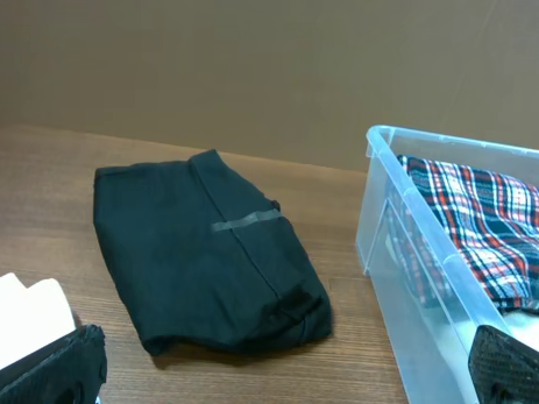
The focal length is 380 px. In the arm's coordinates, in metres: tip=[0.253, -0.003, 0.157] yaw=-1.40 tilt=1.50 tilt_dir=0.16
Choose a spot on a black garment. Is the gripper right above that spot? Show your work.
Black garment: at (221, 290)
Where the gripper would land: below the picture
Gap right in the picture ≈ -0.032 m
Gap up in the picture ≈ 0.157 m
Picture right, in the arm's axes = (cos(yaw), sin(yaw)) = (cos(-1.40), sin(-1.40)) = (0.170, -0.985)
Picture up, in the arm's axes = (-sin(yaw), cos(yaw)) = (0.985, 0.170)
Move = gap right × picture right + gap up × picture up = -0.032 × (0.170, -0.985) + 0.157 × (0.985, 0.170) = (0.149, 0.058) m
Goal = tip + move = (0.253, -0.003) + (0.149, 0.058) = (0.402, 0.055) m
Length of the move = √(0.149² + 0.058²) = 0.160 m
Lined up (within 0.02 m)? 0.160 ≥ 0.02, so no
